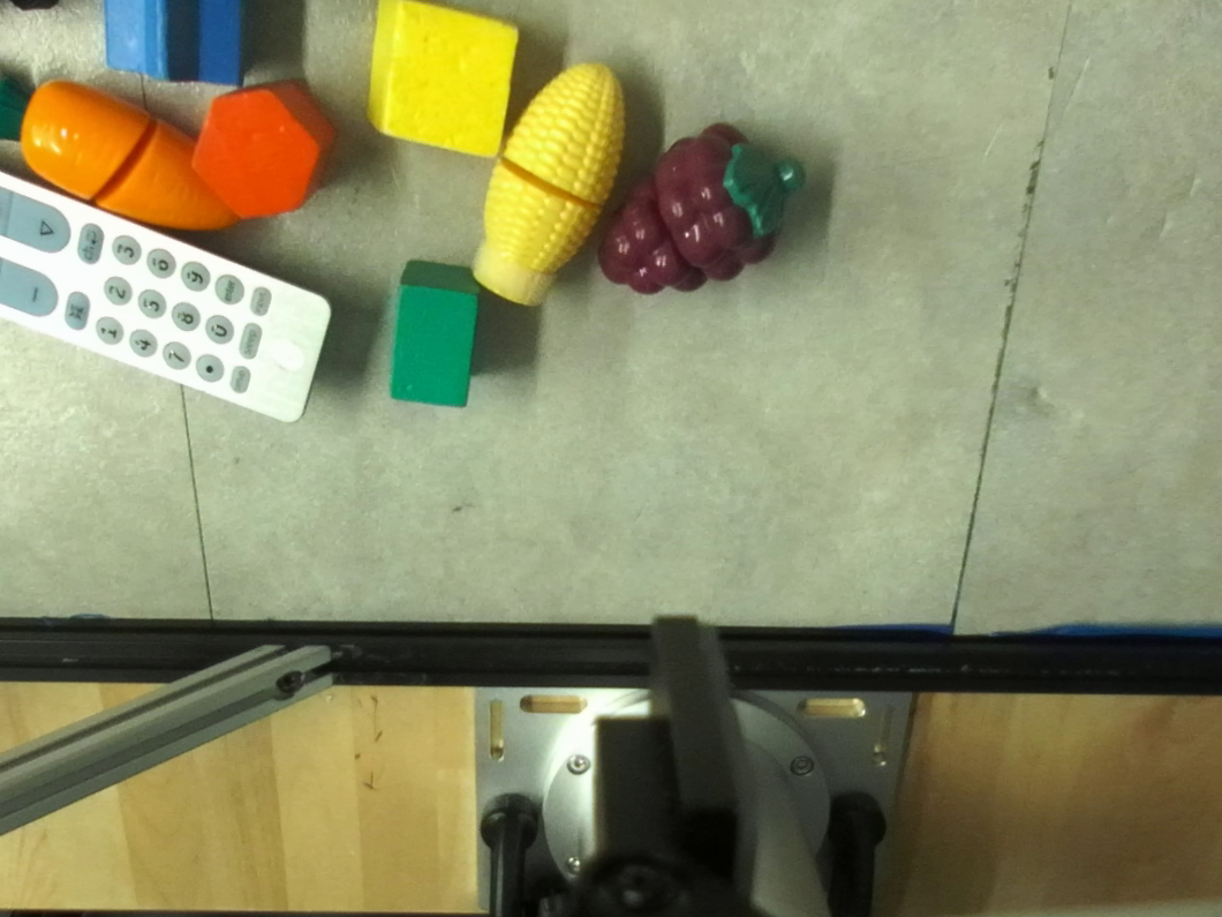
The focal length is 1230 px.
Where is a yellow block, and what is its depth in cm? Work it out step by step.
Position in the image: (443, 58)
Edges: (371, 66), (508, 86)
Span in the image = √((508 − 371)² + (86 − 66)²) = 138 px
Actual span ≈ 4.5 cm
Depth = focal length × actual span / span in the image = 1230 × 4.5 / 138 = 40.1 cm
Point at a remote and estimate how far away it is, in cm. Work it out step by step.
Position in the image: (35, 257)
Edges: (74, 343), (122, 218)
Span in the image = √((122 − 74)² + (343 − 218)²) = 134 px
Actual span ≈ 4.7 cm
Depth = focal length × actual span / span in the image = 1230 × 4.7 / 134 = 43.1 cm
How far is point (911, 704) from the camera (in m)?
0.526
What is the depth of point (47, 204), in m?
0.409
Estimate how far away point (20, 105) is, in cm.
40.2
